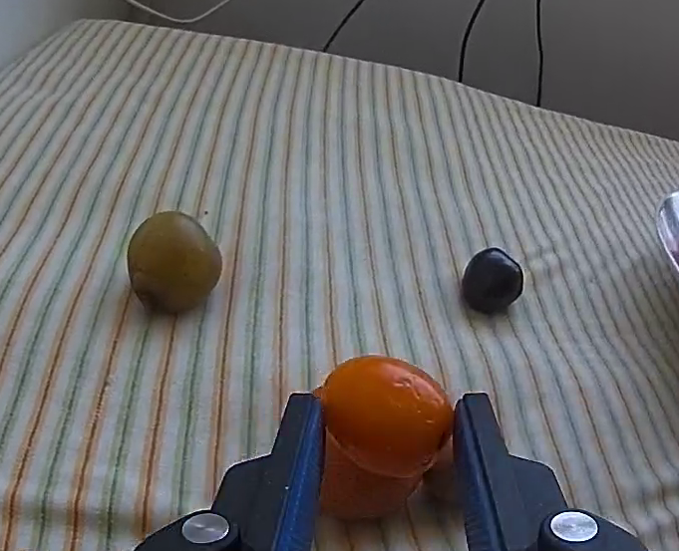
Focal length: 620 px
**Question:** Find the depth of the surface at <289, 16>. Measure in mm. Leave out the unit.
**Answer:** 513

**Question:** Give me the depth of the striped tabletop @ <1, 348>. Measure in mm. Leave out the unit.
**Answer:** 178

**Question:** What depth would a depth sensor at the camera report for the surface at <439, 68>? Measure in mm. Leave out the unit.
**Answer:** 542

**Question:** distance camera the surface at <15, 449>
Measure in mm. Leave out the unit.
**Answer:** 153

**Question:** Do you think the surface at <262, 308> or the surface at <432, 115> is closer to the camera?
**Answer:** surface at <262, 308>

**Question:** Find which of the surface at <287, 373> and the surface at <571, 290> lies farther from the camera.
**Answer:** surface at <571, 290>

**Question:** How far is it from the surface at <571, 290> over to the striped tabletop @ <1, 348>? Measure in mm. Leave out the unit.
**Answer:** 234

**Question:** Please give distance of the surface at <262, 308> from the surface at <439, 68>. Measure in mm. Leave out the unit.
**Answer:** 400

